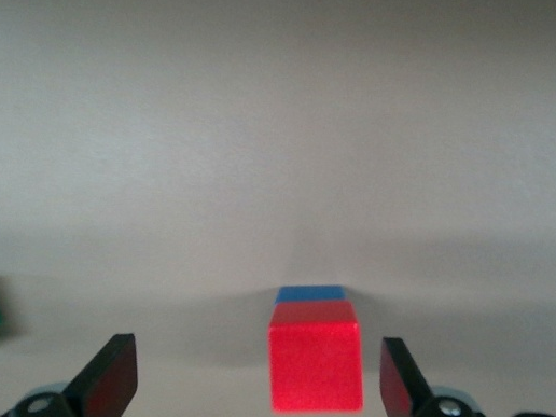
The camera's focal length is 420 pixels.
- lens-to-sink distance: no sink visible
